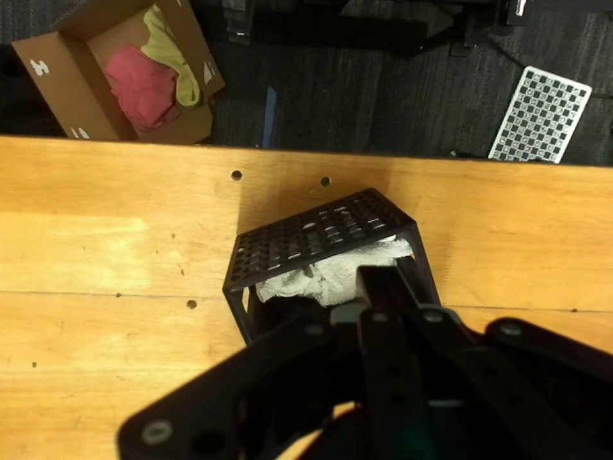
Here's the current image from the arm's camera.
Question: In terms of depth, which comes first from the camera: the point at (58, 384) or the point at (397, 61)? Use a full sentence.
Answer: Of the point at (58, 384) and the point at (397, 61), the shallower in depth is the point at (58, 384).

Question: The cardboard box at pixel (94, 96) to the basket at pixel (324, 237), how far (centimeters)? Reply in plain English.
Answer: Straight-line distance, the cardboard box at pixel (94, 96) to the basket at pixel (324, 237): 92.9 centimeters.

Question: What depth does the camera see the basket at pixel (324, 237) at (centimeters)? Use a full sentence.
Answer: The basket at pixel (324, 237) appears at a camera distance of 33.1 centimeters.

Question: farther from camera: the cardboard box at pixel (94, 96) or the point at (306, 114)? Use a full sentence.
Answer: Between the cardboard box at pixel (94, 96) and the point at (306, 114), the more distant from the lens is the point at (306, 114).

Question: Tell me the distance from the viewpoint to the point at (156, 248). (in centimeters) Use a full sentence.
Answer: The point at (156, 248) has a depth from the camera of 43.0 centimeters.

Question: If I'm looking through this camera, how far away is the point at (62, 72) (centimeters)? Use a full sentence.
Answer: The point at (62, 72) appears at a camera distance of 100.2 centimeters.

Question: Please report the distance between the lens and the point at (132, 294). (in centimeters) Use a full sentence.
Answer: The distance between the camera and the point at (132, 294) comes out to 44.0 centimeters.

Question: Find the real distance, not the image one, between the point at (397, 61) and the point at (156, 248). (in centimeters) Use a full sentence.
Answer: A string stretched from the point at (397, 61) to the point at (156, 248) would measure 99.6 centimeters.

